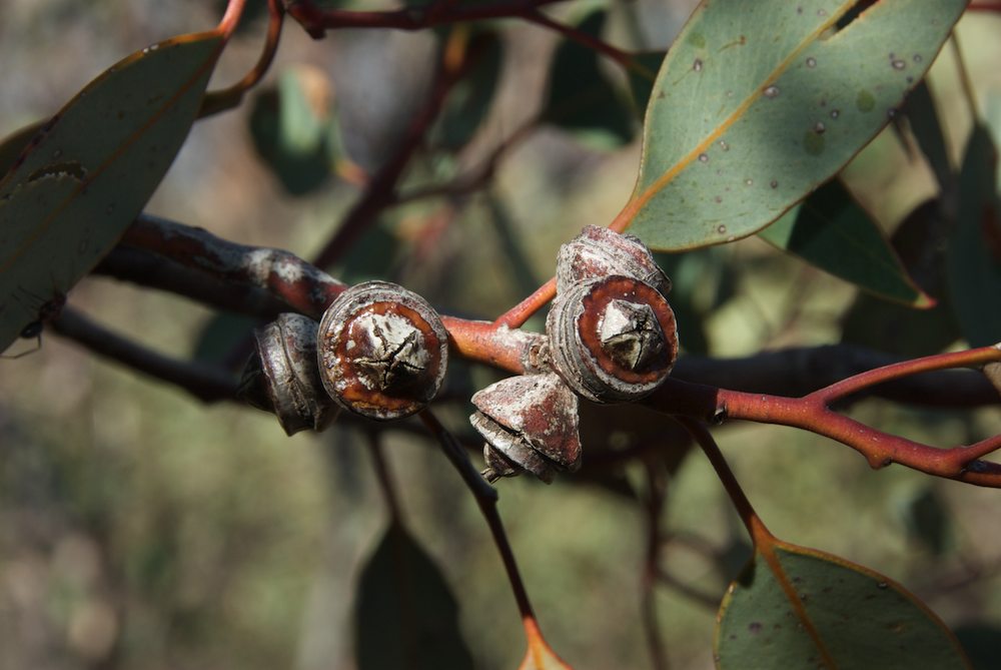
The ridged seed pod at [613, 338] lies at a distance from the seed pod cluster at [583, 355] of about 0.4 cm.
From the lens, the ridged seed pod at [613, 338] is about 14.2 cm away.
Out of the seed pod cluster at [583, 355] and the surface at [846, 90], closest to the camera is the seed pod cluster at [583, 355].
